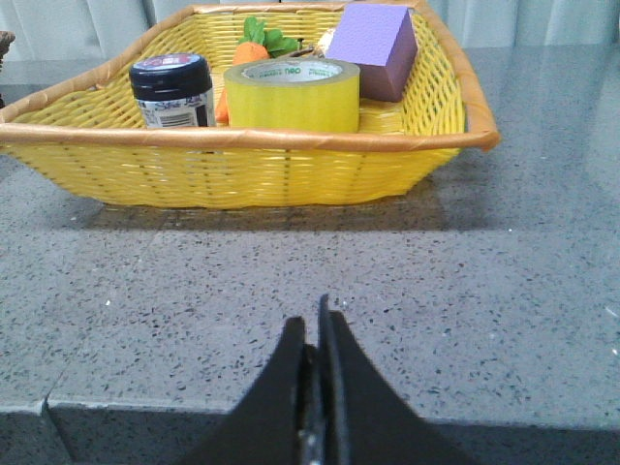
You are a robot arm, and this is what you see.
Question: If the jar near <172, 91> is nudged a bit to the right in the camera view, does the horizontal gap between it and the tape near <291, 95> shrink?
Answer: yes

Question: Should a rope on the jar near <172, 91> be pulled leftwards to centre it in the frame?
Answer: no

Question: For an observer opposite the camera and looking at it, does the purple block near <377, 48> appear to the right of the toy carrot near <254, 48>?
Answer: no

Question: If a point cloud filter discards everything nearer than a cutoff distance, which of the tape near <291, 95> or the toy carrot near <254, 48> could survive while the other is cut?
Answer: the toy carrot

